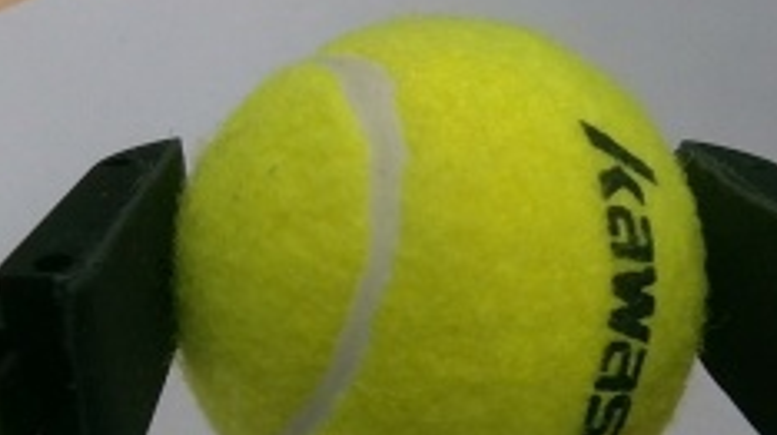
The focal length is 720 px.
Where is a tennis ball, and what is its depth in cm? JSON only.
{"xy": [443, 250], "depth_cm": 7.6}
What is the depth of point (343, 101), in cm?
8.2
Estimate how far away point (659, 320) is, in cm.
8.3
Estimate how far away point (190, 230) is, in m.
0.09
